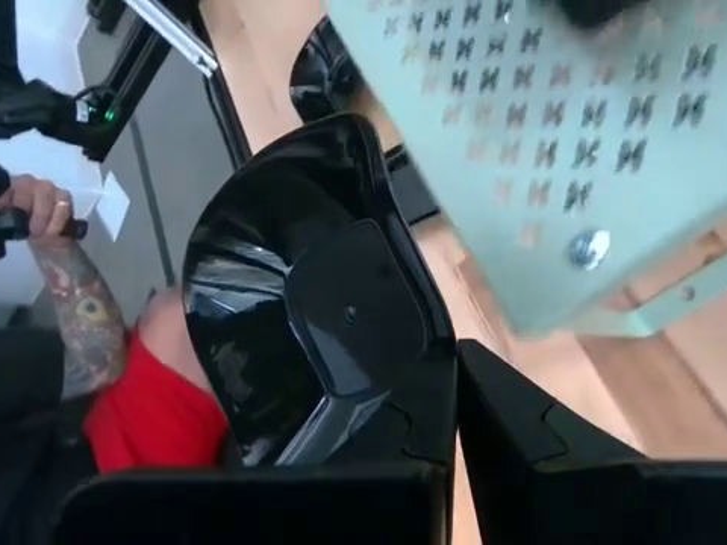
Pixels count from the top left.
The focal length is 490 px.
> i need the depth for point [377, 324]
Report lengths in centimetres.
about 12.7 centimetres
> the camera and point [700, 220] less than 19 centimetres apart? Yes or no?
yes
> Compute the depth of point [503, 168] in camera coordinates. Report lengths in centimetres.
about 13.7 centimetres
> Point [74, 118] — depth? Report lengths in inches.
about 27.3 inches
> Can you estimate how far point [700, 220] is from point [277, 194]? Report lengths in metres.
about 0.106 metres
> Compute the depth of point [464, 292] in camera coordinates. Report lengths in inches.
about 12.5 inches
